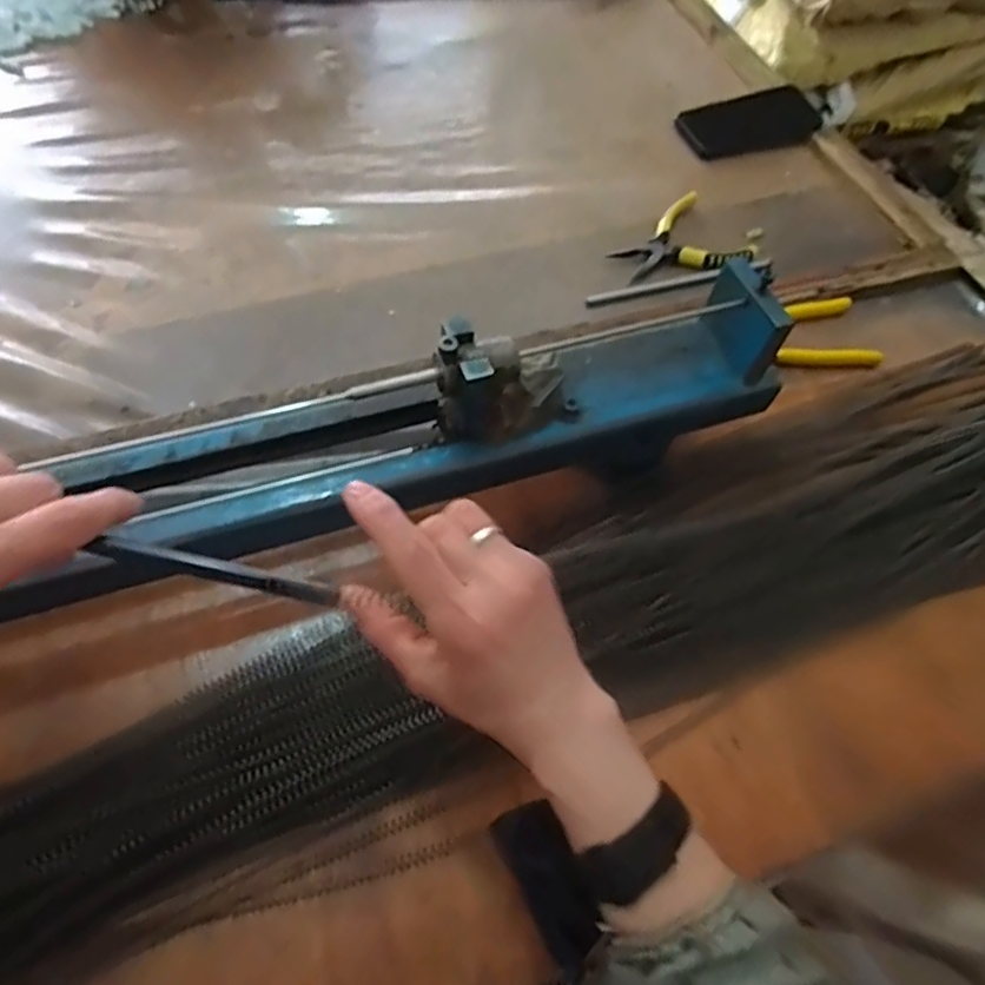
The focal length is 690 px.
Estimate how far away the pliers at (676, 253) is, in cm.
70.1
